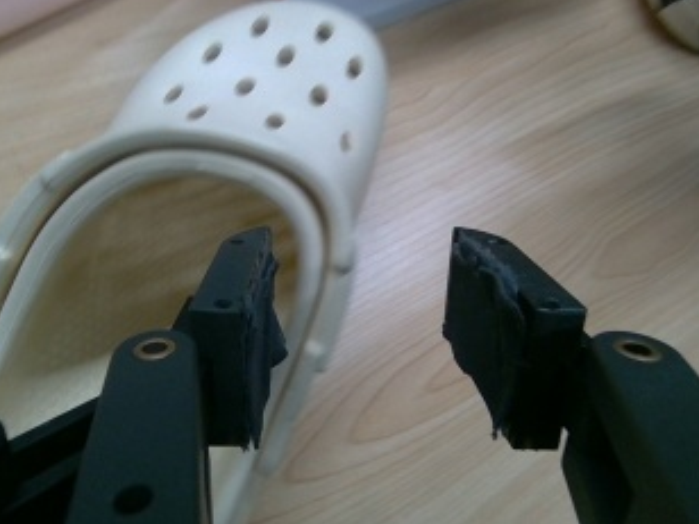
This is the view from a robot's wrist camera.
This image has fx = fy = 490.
Would the surface at (377,454) be farther from the viewpoint than the surface at (173,21)? Reply YES or NO.
NO
Would the surface at (586,389) be farther from the viewpoint than the surface at (600,180)? Reply YES or NO.
NO
Would the surface at (371,509) be farther from the viewpoint than the surface at (123,411)? Reply YES or NO.
YES
Could you tell me how far apart the surface at (600,180) and the surface at (586,389) really are?
9.3 in
what's the real distance the surface at (377,454) to the surface at (123,411)
5.7 in
What's the z-distance of the surface at (598,327) from the camera?
9.3 in
The surface at (173,21) to the surface at (598,327), how far?
10.4 in
